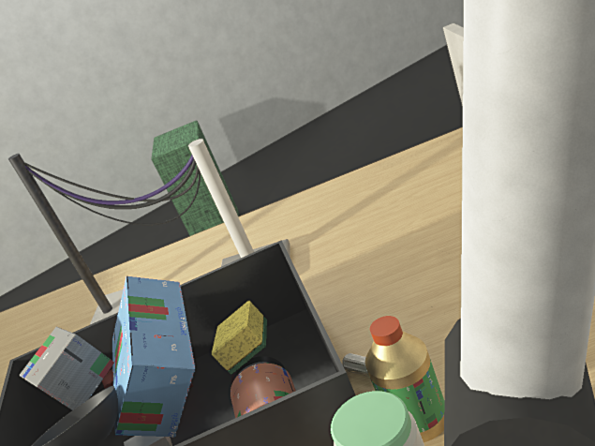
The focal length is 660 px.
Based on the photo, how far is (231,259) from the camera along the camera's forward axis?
1130 millimetres

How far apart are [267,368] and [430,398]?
19.0 centimetres

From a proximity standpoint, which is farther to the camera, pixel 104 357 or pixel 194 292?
pixel 194 292

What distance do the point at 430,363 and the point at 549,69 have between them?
16.41 inches

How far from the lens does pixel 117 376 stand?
0.773 m

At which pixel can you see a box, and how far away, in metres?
(67, 368), 0.778 metres

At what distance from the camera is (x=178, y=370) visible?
70.6 centimetres

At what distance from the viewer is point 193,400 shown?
867 millimetres

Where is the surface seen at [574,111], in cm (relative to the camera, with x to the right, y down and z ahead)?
(13.3, -5.3, 32.1)

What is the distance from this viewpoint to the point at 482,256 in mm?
387

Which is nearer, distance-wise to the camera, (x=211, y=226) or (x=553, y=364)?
(x=553, y=364)

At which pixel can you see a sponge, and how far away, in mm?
(240,337), 763 mm

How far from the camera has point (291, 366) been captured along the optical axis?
857mm

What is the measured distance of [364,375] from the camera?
796 millimetres

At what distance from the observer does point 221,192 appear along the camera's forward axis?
101.1 cm

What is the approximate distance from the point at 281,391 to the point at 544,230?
1.433ft

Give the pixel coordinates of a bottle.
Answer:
(406, 374)

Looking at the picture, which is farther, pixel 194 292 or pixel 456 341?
pixel 194 292

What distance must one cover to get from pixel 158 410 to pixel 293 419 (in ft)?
0.556

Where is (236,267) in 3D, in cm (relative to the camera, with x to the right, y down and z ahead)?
(-8.3, 6.1, 90.0)
